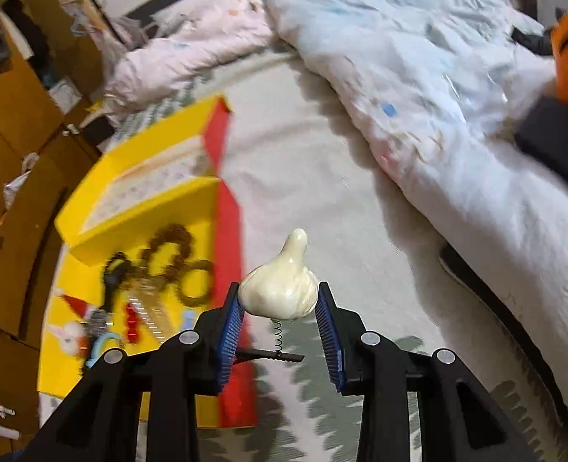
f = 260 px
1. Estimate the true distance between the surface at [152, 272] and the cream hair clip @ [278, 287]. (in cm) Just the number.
27.5
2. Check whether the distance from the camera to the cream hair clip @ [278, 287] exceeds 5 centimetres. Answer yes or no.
Yes
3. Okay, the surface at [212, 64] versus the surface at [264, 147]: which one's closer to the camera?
surface at [264, 147]
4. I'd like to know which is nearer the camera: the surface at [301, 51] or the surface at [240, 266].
surface at [240, 266]
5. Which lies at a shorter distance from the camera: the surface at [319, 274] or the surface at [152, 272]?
surface at [319, 274]
